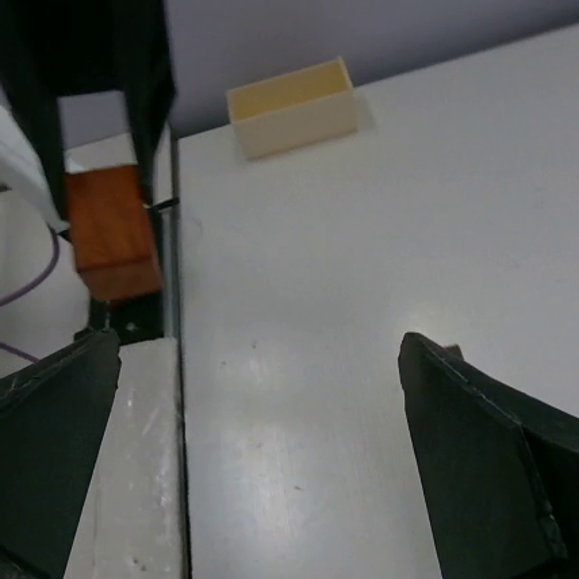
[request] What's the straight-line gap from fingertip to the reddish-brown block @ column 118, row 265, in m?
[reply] 0.079 meters.
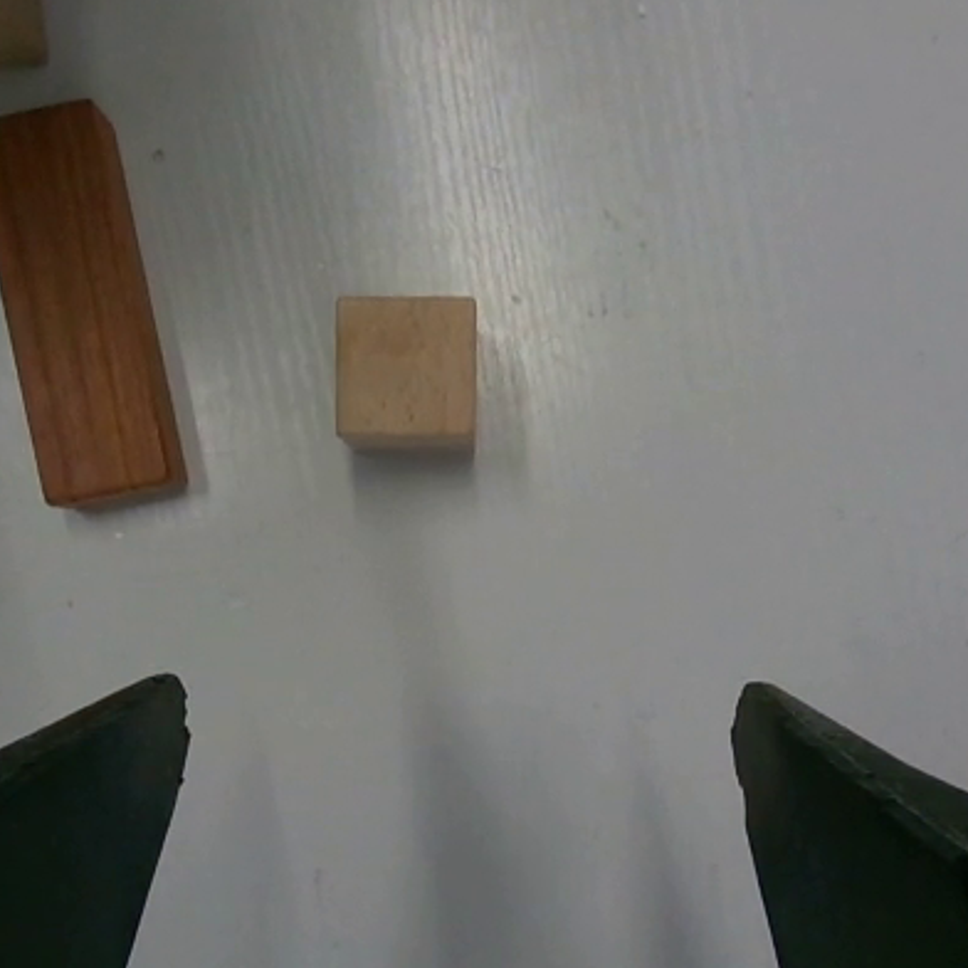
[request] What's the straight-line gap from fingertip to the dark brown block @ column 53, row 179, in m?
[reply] 0.160 meters.
